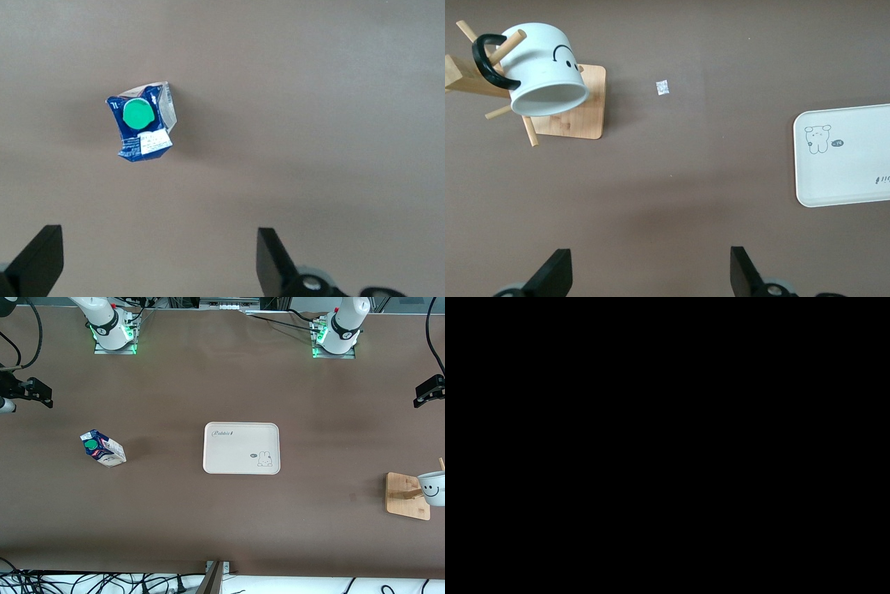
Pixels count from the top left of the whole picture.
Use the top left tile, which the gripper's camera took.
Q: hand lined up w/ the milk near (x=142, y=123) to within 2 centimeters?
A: no
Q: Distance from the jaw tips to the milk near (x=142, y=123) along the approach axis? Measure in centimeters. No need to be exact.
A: approx. 20 centimeters
